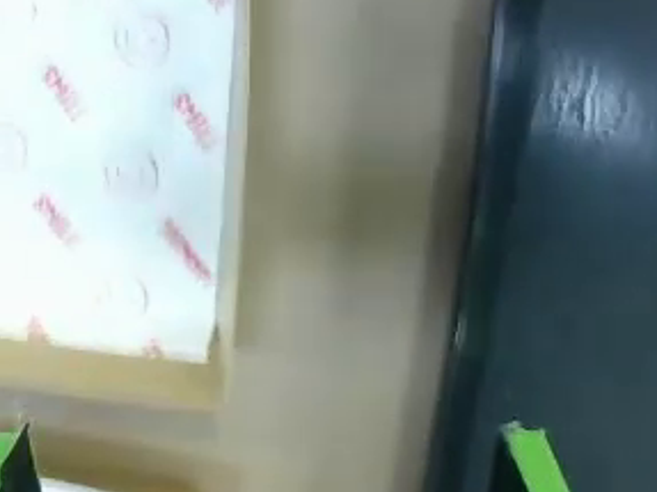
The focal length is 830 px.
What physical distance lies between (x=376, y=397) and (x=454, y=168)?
85mm

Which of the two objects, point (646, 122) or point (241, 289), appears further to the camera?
point (241, 289)

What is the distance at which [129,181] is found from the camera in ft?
0.875

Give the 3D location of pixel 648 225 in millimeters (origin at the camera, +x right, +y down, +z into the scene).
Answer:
(105, -6, 258)

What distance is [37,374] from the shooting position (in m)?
0.289

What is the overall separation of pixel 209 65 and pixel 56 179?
0.217ft

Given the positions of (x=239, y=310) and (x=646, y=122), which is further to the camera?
(x=239, y=310)

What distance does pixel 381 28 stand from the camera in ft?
0.811

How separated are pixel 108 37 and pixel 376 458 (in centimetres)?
17.4

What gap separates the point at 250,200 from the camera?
267mm

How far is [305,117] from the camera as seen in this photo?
0.257 metres

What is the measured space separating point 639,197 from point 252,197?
4.94 inches

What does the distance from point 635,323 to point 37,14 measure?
0.223m

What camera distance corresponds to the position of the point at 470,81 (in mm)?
251

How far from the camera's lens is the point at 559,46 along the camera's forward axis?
242mm

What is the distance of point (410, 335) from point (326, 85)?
8.8 cm

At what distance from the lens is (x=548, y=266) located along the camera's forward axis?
264mm

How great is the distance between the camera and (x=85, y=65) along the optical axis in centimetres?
25.5

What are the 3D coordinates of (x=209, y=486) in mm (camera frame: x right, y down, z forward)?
(-44, 92, 305)

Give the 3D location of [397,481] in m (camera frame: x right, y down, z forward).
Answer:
(0.026, 0.087, 0.299)
